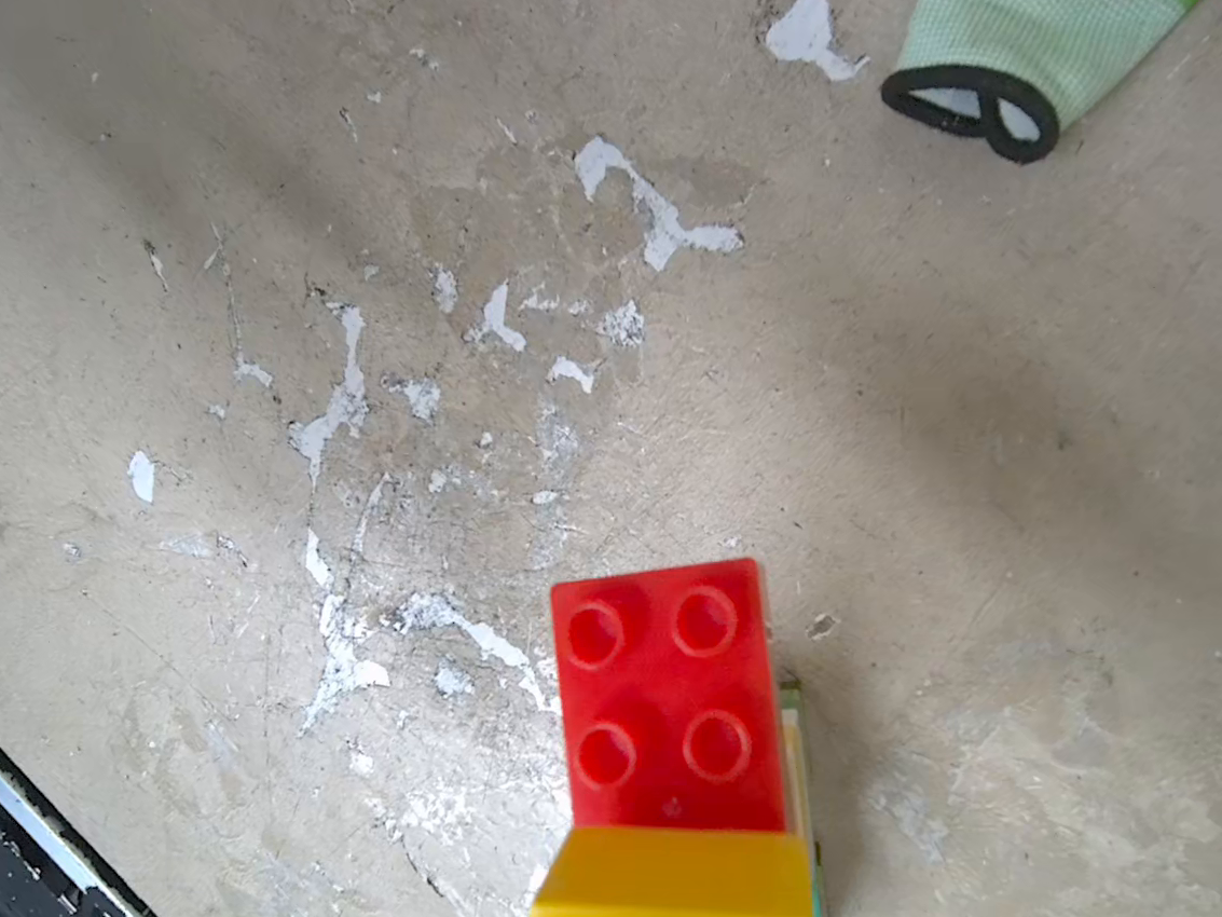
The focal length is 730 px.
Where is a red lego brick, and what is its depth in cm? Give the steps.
Pixel: (659, 639)
Endpoints: (563, 715), (775, 693)
Size in the image = √((775 - 563)² + (715 - 693)²) = 213 px
Physical size ≈ 3.0 cm
Depth = focal length × physical size / size in the image = 730 × 3.0 / 213 = 10.3 cm
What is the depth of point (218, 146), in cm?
26.0
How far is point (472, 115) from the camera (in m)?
0.242
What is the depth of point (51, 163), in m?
0.274
